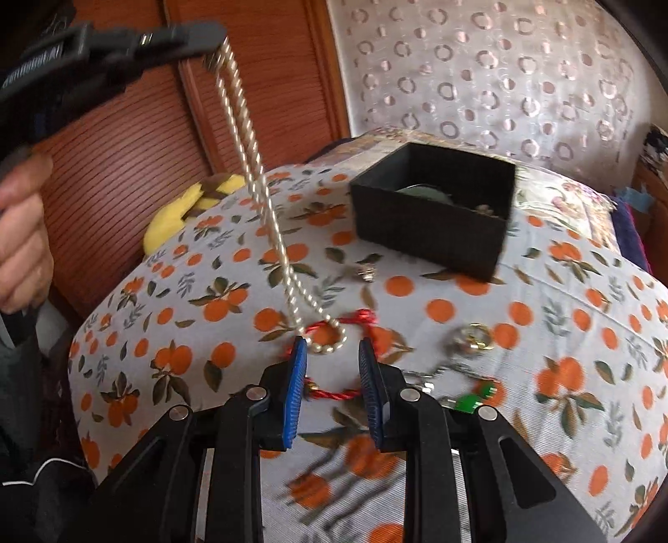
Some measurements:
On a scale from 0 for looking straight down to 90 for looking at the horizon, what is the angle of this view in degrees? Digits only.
47
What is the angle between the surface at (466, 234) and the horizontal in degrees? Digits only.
89
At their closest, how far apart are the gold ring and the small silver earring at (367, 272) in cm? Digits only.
8
